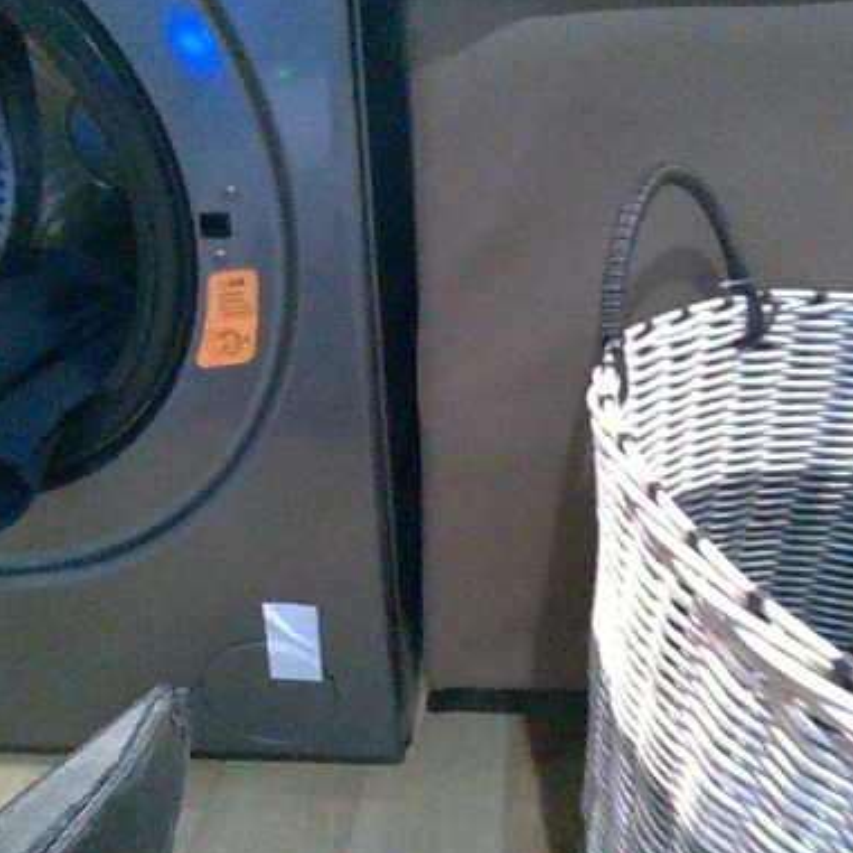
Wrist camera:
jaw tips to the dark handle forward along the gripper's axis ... 426 millimeters
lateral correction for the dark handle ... Right by 104 millimeters
